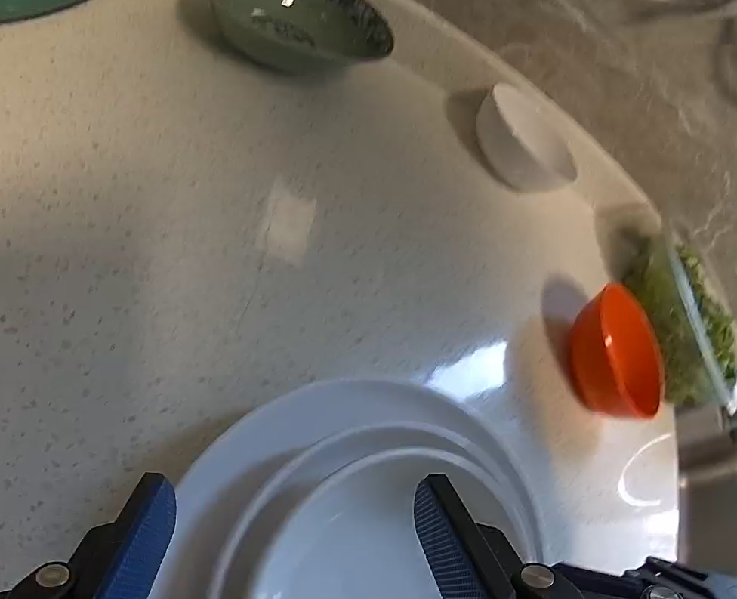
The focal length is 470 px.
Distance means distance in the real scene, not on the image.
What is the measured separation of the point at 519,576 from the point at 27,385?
0.641 ft

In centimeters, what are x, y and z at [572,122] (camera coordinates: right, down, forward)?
(24.5, -21.4, 48.9)

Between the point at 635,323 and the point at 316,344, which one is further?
the point at 635,323

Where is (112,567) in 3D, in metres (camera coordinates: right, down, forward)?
(-0.044, 0.046, 0.062)

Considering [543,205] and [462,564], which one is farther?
[543,205]

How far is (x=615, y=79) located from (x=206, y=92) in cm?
42.7

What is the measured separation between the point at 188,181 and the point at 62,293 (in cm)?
9.7

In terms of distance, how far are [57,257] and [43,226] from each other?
0.020 metres

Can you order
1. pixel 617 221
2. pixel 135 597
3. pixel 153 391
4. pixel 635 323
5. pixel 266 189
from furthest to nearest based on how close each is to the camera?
1. pixel 617 221
2. pixel 635 323
3. pixel 266 189
4. pixel 153 391
5. pixel 135 597

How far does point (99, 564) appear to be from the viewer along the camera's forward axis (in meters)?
0.062

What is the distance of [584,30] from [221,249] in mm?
430

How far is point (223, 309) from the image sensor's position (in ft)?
0.745

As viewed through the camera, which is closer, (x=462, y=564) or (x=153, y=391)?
(x=462, y=564)

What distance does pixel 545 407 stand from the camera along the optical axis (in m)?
0.344

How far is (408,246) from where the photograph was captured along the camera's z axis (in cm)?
32.5

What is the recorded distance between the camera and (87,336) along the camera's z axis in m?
0.183

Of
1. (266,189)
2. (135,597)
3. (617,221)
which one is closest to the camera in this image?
(135,597)

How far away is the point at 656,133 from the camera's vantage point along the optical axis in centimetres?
46.9

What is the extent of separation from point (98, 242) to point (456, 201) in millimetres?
283

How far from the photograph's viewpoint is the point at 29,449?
146 millimetres

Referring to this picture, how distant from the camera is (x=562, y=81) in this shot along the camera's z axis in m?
0.448

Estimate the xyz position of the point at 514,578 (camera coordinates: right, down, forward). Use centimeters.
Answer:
(2.9, 4.9, 7.1)

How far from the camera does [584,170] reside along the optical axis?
1.745 ft
